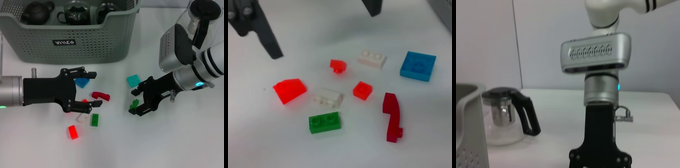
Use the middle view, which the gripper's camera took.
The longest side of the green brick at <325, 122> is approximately 1.3 in.
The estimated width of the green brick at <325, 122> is 0.7 in.
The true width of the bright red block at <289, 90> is 1.2 in.
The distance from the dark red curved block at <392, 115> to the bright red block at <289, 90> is 4.5 in.
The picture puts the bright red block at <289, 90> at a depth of 10.5 in.
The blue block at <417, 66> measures 1.2 in across.
